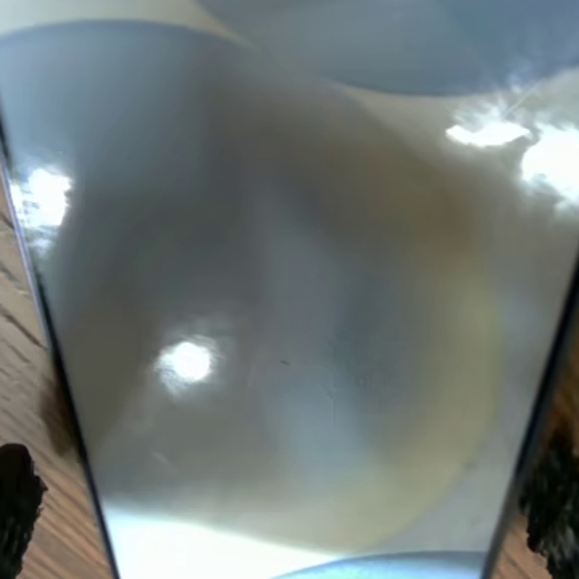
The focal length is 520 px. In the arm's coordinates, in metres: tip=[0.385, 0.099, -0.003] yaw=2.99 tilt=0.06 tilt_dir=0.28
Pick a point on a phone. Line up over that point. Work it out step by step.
Phone: at (314, 174)
Spot straight below the gripper: (287, 475)
Gap right in the picture: about 0.003 m
Gap up in the picture: about 0.057 m
Picture right, in the arm's axes = (cos(yaw), sin(yaw)) = (cos(2.99), sin(2.99)) = (-0.989, 0.151)
Picture up, in the arm's axes = (-sin(yaw), cos(yaw)) = (-0.151, -0.989)
Move = gap right * picture right + gap up * picture up = 0.003 * (-0.989, 0.151) + 0.057 * (-0.151, -0.989) = (-0.012, -0.056) m
Target = tip + move = (0.385, 0.099) + (-0.012, -0.056) = (0.373, 0.043) m
Distance to move = sqrt((-0.012)^2 + (-0.056)^2) = 0.057 m
Already lined up (within 0.02 m)? 0.057 >= 0.02, so no
